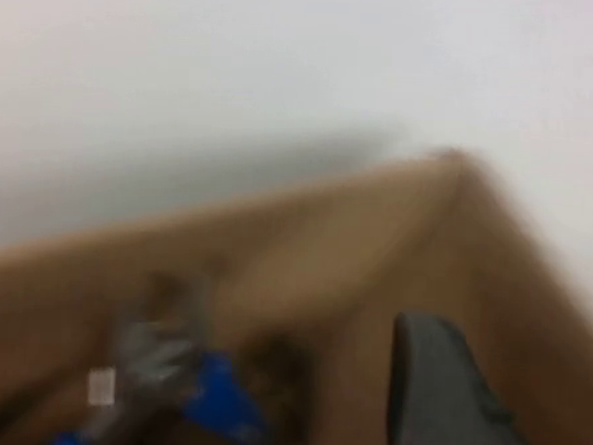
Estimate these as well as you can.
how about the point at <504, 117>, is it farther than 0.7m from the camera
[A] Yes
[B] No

[B]

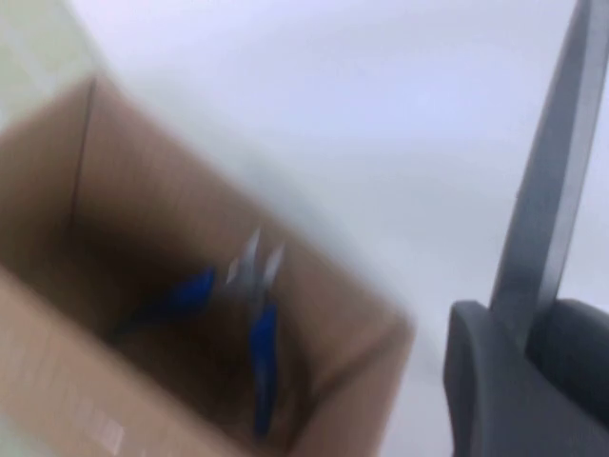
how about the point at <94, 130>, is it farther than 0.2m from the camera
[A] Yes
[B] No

[A]

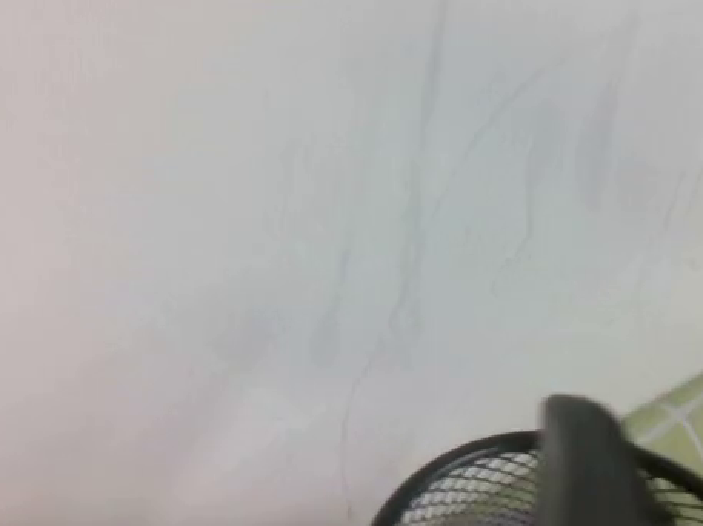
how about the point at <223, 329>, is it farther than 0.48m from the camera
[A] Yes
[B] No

[B]

